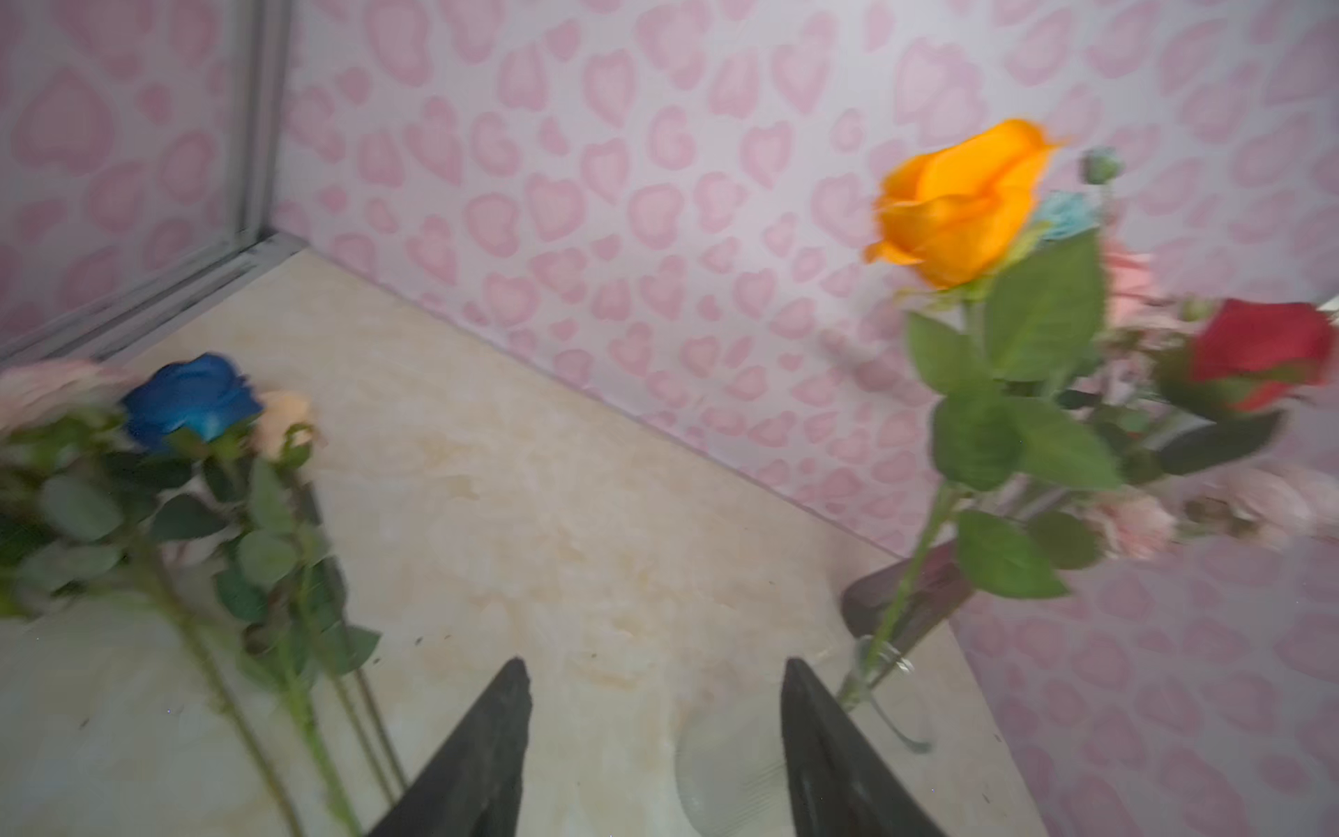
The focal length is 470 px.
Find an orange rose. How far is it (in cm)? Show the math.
Position in the image: (955, 204)
Edges: (896, 170), (1025, 222)
Size in the image = sqrt((1025 - 896)**2 + (222 - 170)**2) = 139 px
Actual size ~ 5.3 cm
Depth = focal length * actual size / size in the image = 470 * 5.3 / 139 = 17.9 cm
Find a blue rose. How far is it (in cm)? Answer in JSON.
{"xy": [197, 393], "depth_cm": 29.0}
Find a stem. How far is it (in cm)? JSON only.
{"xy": [150, 577], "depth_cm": 26.6}
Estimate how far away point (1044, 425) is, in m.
0.20
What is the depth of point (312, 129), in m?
0.51
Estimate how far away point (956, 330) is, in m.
0.22
